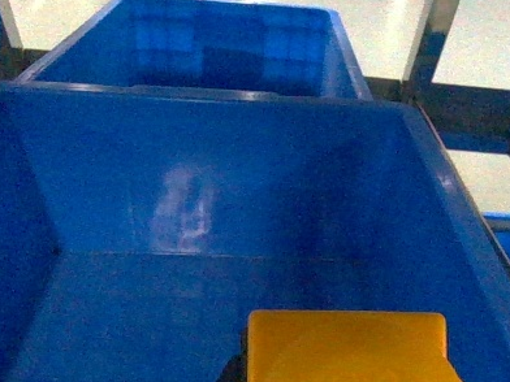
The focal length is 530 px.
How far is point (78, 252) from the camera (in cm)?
52.3
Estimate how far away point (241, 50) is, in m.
0.81
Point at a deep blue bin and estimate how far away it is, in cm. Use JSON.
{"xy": [65, 264], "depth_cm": 50.9}
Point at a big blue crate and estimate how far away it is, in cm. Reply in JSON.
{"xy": [146, 39], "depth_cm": 80.7}
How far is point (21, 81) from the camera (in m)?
0.44
